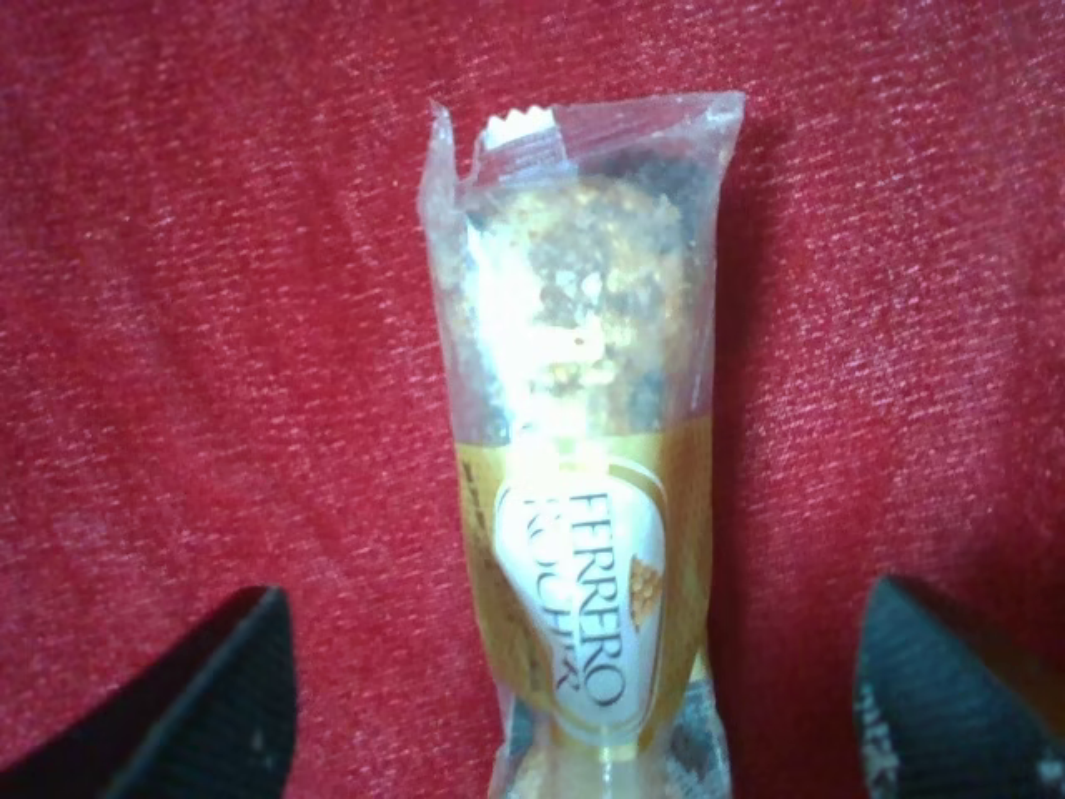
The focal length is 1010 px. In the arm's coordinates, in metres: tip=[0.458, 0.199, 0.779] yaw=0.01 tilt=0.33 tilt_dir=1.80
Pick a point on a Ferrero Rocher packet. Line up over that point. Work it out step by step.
Ferrero Rocher packet: at (583, 468)
Spot straight below the gripper: (573, 621)
Error right in the picture: about 0.001 m
Error up in the picture: about 0.021 m
Picture right, in the arm's axes = (cos(yaw), sin(yaw)) = (cos(0.01), sin(0.01)) = (1.000, 0.010)
Picture up, in the arm's axes = (-sin(yaw), cos(yaw)) = (-0.010, 1.000)
Move = error right * picture right + error up * picture up = 0.001 * (1.000, 0.010) + 0.021 * (-0.010, 1.000) = (0.001, 0.021) m
Goal = tip + move = (0.458, 0.199) + (0.001, 0.021) = (0.459, 0.220) m
Distance to move = sqrt(0.001^2 + 0.021^2) = 0.021 m
Lined up before moving (within 0.02 m)? 0.021 >= 0.02, so no
